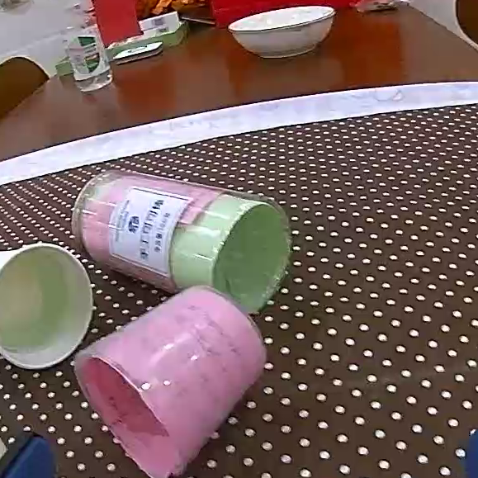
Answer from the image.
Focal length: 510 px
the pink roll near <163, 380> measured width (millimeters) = 60
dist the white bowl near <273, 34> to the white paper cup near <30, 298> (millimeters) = 561
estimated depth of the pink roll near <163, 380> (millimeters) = 200
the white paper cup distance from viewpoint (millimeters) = 302
